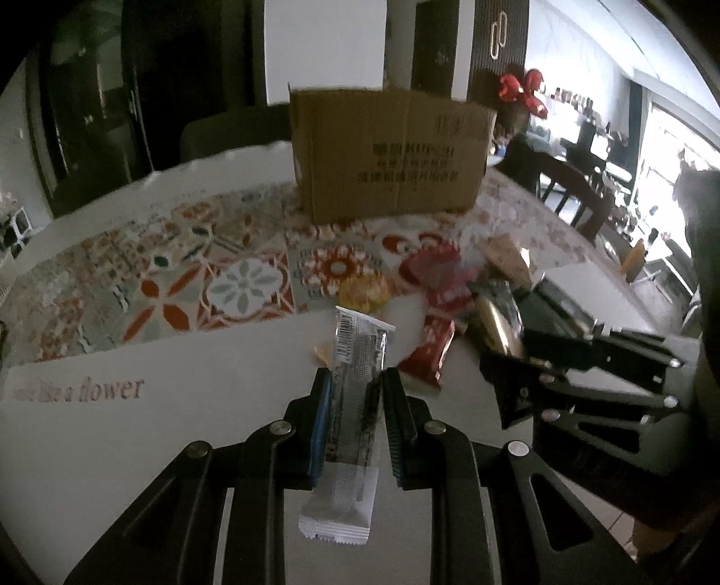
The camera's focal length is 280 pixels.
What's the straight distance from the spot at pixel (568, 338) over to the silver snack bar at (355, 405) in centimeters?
about 12.3cm

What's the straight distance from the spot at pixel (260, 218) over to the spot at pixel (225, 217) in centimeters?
about 5.5cm

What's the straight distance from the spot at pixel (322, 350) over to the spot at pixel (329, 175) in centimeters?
about 17.8cm

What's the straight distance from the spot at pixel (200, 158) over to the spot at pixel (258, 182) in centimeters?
about 33.2cm

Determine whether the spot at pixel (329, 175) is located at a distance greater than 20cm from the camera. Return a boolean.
true

